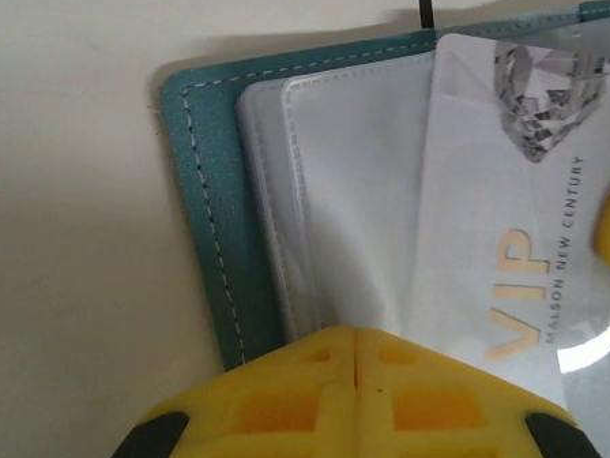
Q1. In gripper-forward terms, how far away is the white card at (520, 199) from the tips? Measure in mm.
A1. 25 mm ahead.

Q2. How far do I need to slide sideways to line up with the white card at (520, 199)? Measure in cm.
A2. My estimate is 3.5 cm right.

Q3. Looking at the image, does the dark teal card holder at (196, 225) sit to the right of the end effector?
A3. no

